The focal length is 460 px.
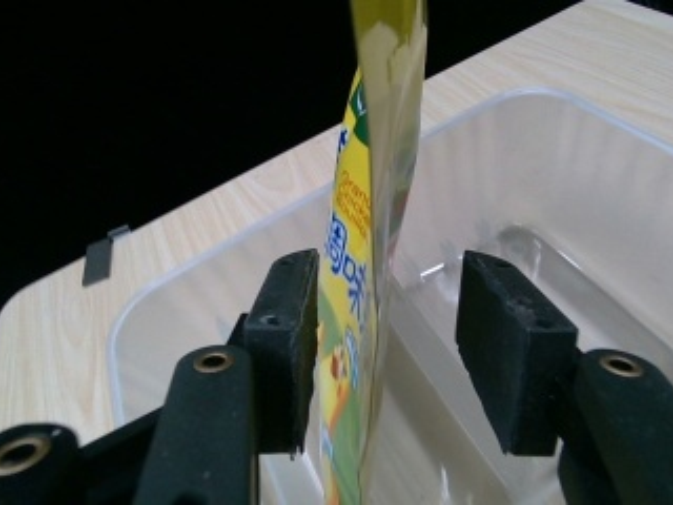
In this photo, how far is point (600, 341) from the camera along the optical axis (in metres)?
0.229

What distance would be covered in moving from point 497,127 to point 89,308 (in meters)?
0.306

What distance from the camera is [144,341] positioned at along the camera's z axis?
205mm

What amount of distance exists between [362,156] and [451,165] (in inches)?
6.09

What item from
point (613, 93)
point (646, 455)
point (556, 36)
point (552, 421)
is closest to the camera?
point (646, 455)

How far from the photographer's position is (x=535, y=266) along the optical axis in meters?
0.264

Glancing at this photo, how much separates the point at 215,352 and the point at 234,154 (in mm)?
906

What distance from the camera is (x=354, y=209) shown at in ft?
0.347

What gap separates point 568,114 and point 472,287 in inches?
6.48

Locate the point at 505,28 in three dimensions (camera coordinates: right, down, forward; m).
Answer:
(0.420, -0.556, 1.121)

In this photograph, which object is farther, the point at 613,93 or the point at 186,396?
the point at 613,93

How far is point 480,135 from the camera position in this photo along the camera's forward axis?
235 mm

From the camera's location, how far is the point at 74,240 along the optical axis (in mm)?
898

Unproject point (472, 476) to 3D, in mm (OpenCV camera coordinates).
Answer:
(62, 103, 208)

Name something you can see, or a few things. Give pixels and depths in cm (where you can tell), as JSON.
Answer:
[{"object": "pouch", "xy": [373, 211]}, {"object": "bin", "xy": [638, 171], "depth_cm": 19.4}]

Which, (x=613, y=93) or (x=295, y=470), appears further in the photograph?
(x=613, y=93)

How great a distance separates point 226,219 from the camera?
0.362m

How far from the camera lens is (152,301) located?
0.206 m
